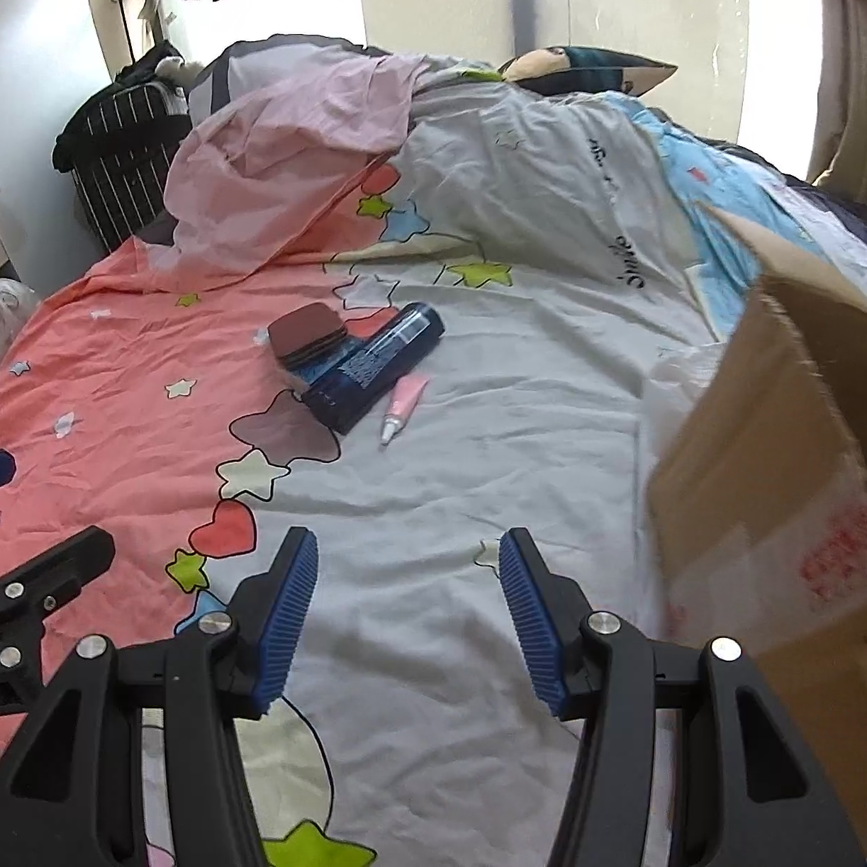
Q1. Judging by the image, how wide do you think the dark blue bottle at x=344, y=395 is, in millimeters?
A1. around 37 millimeters

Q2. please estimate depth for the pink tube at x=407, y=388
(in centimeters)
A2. around 33 centimeters

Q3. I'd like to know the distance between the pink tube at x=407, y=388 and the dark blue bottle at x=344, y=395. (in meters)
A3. around 0.05 meters

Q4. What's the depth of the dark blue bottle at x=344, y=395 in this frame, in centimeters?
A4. around 31 centimeters

